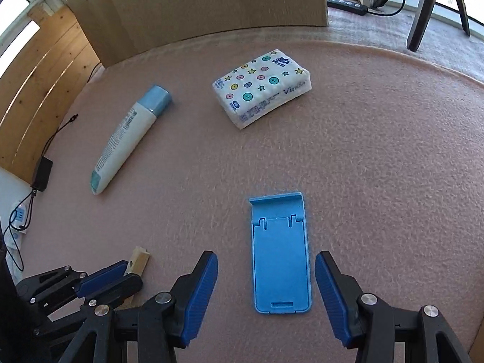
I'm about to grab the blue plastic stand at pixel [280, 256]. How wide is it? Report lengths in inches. 1.4 in
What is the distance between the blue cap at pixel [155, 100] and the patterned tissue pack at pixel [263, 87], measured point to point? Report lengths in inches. 5.0 in
